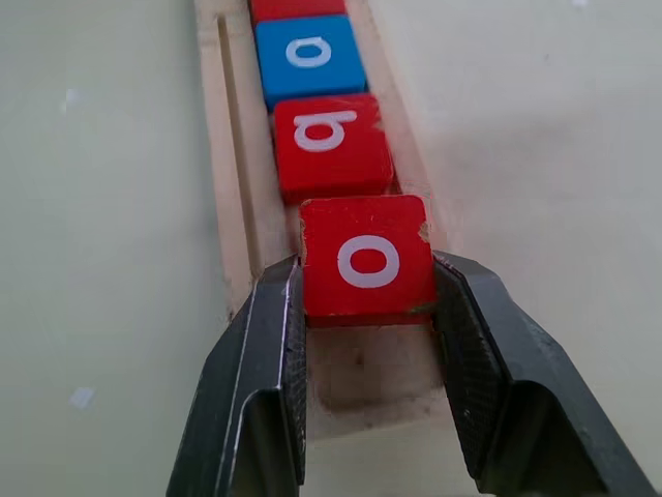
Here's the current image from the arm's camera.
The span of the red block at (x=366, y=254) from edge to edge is 3 centimetres.
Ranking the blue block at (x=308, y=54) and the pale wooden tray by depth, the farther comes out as the blue block.
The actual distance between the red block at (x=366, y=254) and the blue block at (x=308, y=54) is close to 7 centimetres.
